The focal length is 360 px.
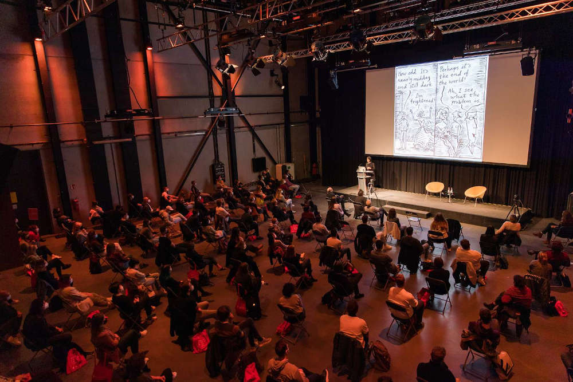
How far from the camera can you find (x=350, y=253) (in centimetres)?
842

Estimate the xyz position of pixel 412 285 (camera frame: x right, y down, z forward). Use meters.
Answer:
(2.39, 1.79, 6.82)

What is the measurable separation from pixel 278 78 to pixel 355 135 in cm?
440

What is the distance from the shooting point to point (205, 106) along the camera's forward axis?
13852mm

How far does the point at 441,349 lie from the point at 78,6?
28.3 ft

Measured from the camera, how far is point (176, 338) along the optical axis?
5.54 metres

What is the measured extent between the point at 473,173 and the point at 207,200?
8.86 m

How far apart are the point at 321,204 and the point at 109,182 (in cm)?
718

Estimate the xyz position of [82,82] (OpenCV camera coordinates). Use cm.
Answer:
(-607, -324, 1073)

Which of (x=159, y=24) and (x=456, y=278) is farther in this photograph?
(x=159, y=24)

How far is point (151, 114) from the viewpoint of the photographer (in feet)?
40.0

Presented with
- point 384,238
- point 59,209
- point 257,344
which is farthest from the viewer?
point 59,209

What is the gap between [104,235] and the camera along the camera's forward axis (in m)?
10.4

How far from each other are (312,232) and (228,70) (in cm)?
616

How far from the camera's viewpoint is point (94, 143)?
11102 mm

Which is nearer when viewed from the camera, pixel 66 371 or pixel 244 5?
pixel 66 371

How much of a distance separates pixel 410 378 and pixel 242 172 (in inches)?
464

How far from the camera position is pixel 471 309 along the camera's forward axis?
595cm

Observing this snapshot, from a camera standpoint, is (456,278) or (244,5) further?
(244,5)

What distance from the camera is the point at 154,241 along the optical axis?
8523 mm

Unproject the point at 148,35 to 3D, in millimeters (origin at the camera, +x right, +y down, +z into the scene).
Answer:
(-4561, -5158, 11945)

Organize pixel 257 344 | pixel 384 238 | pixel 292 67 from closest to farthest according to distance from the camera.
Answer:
pixel 257 344 < pixel 384 238 < pixel 292 67

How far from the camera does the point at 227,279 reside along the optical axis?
7.09 metres
